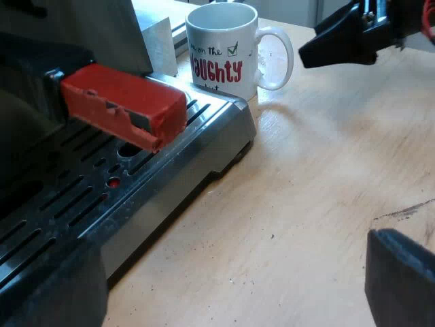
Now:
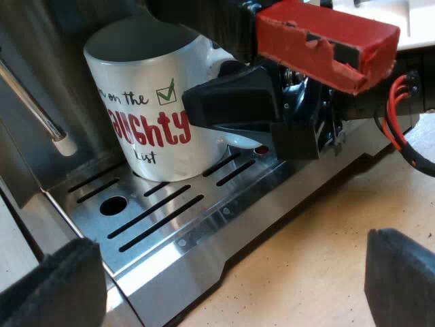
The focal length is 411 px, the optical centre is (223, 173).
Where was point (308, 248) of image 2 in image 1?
[171, 268]
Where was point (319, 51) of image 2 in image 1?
[119, 117]
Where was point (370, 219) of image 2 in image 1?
[223, 230]
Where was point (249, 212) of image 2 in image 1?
[106, 247]
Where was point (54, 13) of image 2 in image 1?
out of view
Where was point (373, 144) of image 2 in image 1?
[219, 161]
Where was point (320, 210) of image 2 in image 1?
[179, 229]
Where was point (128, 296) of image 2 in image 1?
out of view
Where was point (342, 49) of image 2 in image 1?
[135, 116]
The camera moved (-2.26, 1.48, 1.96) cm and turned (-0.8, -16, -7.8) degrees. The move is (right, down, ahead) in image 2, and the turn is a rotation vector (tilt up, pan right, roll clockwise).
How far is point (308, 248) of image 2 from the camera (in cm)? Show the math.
Same point in image 1: (171, 268)
Lens distortion: small
Corrected for the turn = (171, 268) rotated by (0.8, 16, 7.8) degrees = (274, 262)
Disparity in x = 274 - 308 = -34 px
Pixels from centre = 274 - 223 = 51 px
Depth = (focal length · move right - pixels from centre · move ahead) / disparity = (411 · (-2.26) - 51 · 1.96) / (-34) = (-928.86 - 99.96) / (-34) = -1028.82 / (-34) = 30.3 cm
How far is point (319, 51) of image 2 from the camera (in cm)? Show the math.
Same point in image 1: (119, 117)
Lens distortion: small
Corrected for the turn = (119, 117) rotated by (0.8, 16, 7.8) degrees = (244, 107)
Disparity in x = 244 - 319 = -75 px
Pixels from centre = 244 - 223 = 21 px
Depth = (focal length · move right - pixels from centre · move ahead) / disparity = (411 · (-2.26) - 21 · 1.96) / (-75) = (-928.86 - 41.16) / (-75) = -970.02 / (-75) = 12.9 cm
